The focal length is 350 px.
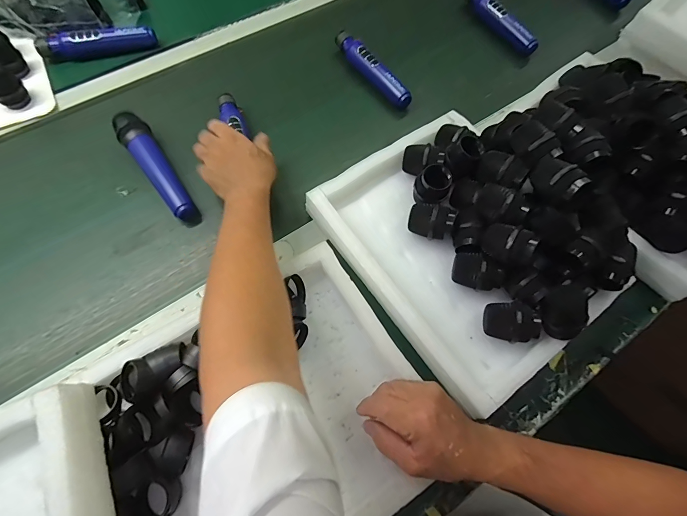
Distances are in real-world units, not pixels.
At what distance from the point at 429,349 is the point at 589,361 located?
21.5cm

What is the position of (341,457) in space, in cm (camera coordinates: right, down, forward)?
(-0.2, 22.0, 39.3)

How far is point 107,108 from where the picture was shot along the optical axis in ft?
1.908

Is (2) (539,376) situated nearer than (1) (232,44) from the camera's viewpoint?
Yes

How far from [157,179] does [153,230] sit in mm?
74

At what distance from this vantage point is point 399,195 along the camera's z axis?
1.684ft

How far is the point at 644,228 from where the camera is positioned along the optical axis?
467mm

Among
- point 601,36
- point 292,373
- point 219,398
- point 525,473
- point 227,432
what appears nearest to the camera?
point 227,432

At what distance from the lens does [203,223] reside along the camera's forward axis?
20.64 inches

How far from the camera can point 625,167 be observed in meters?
0.463

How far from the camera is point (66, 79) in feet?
1.967

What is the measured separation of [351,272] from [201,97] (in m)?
0.450

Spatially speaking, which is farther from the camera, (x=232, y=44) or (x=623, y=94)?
(x=232, y=44)

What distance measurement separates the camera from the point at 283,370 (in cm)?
28.2

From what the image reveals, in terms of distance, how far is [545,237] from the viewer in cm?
41.7

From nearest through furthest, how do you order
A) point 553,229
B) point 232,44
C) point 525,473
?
point 525,473 → point 553,229 → point 232,44

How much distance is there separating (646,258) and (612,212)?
4.35 inches

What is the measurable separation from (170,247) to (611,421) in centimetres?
107.7

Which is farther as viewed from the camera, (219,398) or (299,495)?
(219,398)

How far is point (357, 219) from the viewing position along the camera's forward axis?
1.619ft

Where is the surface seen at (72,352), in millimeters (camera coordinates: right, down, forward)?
(-338, 118, 442)

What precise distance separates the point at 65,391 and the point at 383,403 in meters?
0.281

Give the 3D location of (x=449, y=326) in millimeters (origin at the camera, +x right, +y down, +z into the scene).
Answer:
(134, 86, 445)
